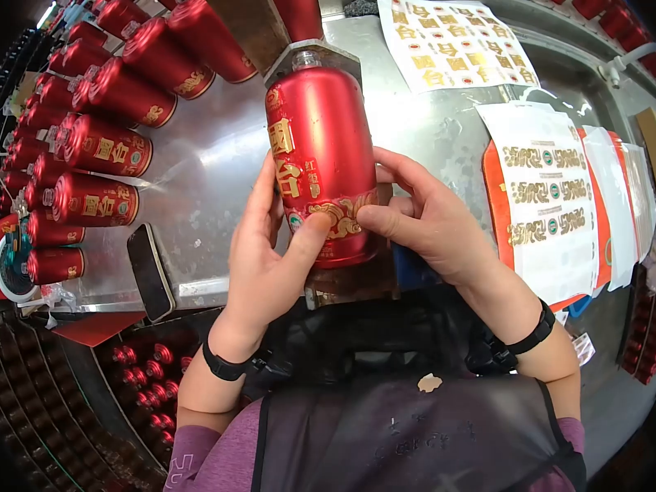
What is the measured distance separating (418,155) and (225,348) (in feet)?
1.00

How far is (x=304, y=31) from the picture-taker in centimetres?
26.9

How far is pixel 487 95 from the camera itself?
26.1 centimetres

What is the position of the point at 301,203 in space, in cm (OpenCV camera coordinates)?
(-2.0, -3.2, 18.8)

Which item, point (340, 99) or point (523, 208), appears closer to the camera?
point (340, 99)

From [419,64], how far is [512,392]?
41.1 cm

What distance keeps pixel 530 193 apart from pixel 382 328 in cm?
27.1

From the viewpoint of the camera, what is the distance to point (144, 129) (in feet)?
1.18

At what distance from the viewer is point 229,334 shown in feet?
0.68

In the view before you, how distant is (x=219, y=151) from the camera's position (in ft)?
1.06

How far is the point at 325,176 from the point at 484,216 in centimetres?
21.2

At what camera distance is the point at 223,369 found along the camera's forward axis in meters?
0.22

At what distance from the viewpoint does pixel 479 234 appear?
0.17 m

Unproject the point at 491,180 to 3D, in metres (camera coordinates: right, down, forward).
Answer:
(0.203, -0.082, 0.260)

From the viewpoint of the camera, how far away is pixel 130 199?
12.85 inches

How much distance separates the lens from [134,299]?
0.35 m

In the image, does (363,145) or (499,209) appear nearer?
(363,145)

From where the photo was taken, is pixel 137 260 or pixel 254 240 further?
pixel 137 260

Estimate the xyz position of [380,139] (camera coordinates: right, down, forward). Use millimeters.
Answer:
(65, -134, 293)

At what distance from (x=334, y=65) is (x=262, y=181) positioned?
0.446ft

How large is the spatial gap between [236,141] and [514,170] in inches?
14.93
